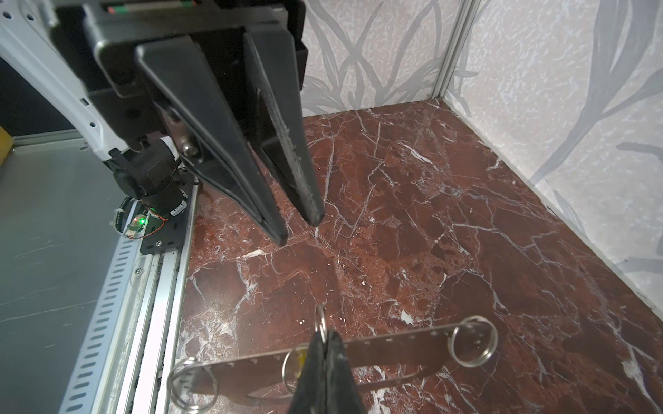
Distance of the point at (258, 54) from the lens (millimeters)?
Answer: ~96 millimeters
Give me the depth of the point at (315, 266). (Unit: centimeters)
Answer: ~40.5 centimeters
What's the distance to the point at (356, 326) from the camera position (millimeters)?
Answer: ~348 millimeters
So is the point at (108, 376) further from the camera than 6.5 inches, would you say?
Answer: yes
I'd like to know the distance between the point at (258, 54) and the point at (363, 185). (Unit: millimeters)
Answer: ~435 millimeters
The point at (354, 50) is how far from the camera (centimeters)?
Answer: ~64.2 centimeters
